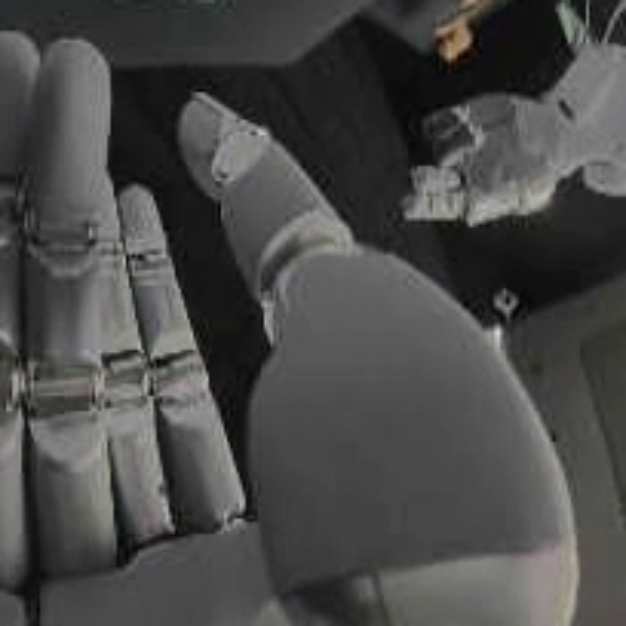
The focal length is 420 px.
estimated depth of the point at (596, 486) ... 5.0 feet
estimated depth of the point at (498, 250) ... 9.2 feet
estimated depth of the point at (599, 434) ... 5.6 feet
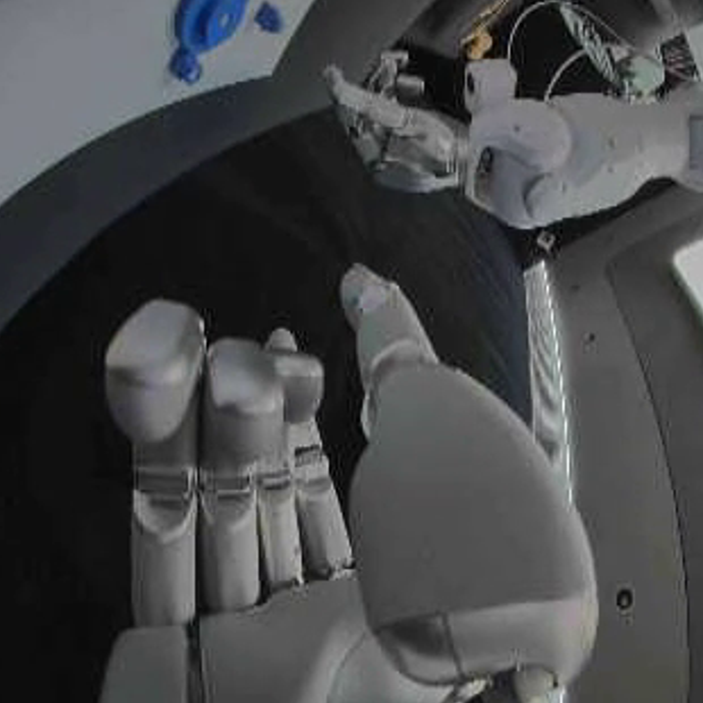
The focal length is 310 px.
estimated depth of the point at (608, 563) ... 3.1 feet
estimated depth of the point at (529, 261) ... 8.6 feet
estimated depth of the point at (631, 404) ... 4.0 feet
